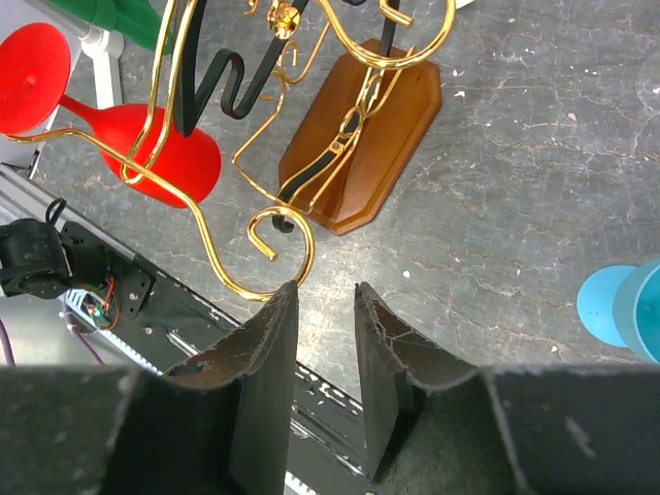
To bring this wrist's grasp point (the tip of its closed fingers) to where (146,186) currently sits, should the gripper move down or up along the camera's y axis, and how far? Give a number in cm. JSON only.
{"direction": "up", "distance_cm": 7.0}

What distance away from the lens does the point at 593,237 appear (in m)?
0.38

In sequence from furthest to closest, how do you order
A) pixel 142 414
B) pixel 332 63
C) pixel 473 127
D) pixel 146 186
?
1. pixel 332 63
2. pixel 473 127
3. pixel 146 186
4. pixel 142 414

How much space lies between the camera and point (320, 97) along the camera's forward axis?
0.48m

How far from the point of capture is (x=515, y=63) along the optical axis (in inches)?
16.25

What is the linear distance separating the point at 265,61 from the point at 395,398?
272 mm

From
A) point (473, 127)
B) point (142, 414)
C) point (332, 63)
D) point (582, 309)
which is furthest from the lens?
point (332, 63)

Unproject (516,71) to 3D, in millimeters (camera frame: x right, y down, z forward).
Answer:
(192, -183, 412)

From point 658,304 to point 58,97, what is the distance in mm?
440

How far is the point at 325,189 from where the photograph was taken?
0.46 meters

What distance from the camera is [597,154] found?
38.0 cm

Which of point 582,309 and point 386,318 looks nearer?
point 386,318

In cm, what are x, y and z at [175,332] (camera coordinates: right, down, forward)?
(-20.4, 11.1, 53.1)

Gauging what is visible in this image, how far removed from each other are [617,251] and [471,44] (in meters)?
0.26

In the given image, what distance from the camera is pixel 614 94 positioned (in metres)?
0.38

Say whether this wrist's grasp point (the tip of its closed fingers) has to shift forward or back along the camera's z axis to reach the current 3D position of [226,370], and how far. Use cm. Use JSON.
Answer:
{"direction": "back", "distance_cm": 7.6}

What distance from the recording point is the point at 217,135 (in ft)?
1.76

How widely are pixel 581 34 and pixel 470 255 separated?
0.795 feet

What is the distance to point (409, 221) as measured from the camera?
43.8cm

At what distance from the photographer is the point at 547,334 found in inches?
15.11

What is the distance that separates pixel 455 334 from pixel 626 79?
293 mm

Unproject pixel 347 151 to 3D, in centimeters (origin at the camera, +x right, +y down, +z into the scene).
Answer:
(1.9, -10.8, 44.5)

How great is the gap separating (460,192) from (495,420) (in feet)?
1.36

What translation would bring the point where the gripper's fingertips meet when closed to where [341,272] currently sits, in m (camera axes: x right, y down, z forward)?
(0.015, 0.011, 0.311)

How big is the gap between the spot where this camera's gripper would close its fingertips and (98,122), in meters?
0.27

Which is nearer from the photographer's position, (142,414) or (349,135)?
(142,414)

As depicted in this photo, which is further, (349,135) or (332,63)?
(332,63)
